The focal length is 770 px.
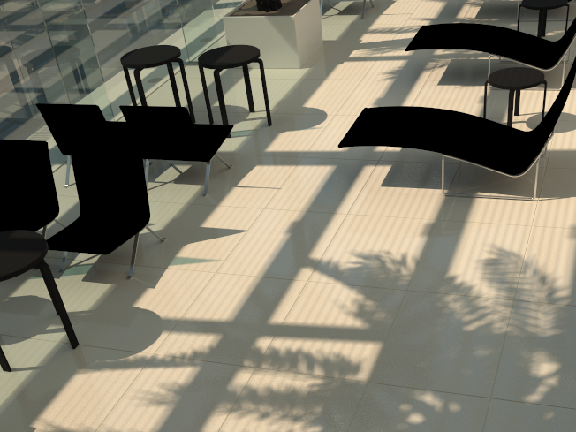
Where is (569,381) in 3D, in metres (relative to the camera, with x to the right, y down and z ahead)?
(1.83, 1.04, 4.83)

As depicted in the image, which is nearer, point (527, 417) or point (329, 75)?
point (527, 417)

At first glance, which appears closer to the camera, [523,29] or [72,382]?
[72,382]

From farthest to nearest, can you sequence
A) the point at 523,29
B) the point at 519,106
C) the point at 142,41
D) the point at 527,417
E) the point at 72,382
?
the point at 523,29
the point at 142,41
the point at 519,106
the point at 72,382
the point at 527,417

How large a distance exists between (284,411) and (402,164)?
372 cm

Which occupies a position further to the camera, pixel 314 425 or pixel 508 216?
pixel 508 216

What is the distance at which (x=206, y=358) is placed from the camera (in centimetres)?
554

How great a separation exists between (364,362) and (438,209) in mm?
2253

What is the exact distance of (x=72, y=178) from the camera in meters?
8.66

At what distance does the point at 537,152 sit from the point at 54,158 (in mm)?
5104

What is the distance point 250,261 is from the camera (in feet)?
21.9

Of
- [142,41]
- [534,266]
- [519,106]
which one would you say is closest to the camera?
[534,266]

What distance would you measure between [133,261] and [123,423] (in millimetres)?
1978

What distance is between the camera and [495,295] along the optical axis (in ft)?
19.0

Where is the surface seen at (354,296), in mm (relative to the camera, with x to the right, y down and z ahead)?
(517, 612, 6013)

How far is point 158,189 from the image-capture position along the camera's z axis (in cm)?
817

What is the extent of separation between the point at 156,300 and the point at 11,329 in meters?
1.17

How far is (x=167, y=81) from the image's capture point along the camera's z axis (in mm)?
11107

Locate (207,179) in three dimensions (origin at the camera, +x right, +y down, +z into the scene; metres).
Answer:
(-0.79, -0.33, 7.95)

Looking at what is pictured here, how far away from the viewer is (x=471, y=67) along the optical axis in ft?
33.5

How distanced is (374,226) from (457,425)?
8.69 feet

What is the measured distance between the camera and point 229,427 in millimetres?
4846

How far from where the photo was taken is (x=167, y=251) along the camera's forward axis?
7.01m
